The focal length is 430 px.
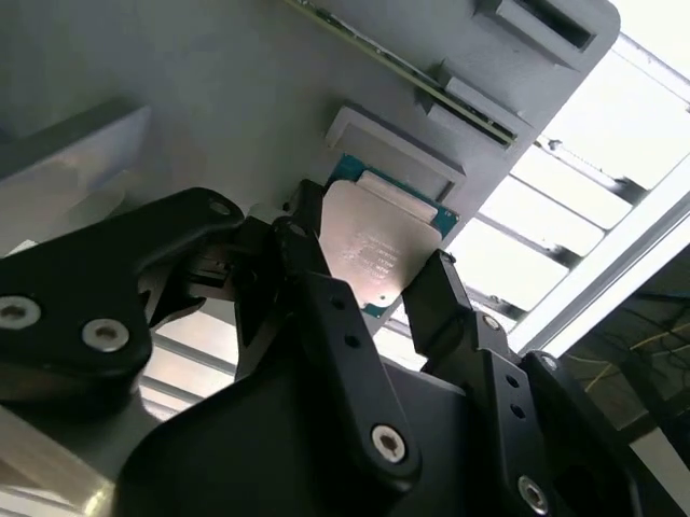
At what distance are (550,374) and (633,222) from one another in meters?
0.131

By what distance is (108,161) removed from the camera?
16.3 centimetres

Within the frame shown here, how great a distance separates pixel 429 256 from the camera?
147 mm

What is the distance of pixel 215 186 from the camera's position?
7.49 inches

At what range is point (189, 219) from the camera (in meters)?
0.095

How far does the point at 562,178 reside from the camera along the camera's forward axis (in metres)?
0.188

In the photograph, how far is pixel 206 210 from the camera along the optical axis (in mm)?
101

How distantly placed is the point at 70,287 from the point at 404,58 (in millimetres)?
137

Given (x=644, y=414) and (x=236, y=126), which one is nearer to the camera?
(x=236, y=126)

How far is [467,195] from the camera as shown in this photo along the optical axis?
185 millimetres

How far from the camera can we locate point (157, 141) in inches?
7.11

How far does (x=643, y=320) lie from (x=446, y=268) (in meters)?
1.363

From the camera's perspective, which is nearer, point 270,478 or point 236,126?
point 270,478

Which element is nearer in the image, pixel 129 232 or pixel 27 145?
pixel 129 232

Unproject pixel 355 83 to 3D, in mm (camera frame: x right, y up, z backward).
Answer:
(5, 67, -164)

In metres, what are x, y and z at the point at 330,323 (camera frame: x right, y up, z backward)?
(-0.002, -0.012, -0.079)

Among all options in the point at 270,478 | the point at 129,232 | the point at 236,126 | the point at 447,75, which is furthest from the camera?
the point at 236,126

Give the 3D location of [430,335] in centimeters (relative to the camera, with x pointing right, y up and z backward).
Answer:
(2.7, -2.4, -13.1)

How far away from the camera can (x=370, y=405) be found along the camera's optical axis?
66 millimetres

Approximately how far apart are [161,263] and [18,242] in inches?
3.00

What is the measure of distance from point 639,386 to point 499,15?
1404mm

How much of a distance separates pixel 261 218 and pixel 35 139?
75mm

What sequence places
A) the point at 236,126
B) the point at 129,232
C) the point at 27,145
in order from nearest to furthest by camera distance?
the point at 129,232, the point at 27,145, the point at 236,126
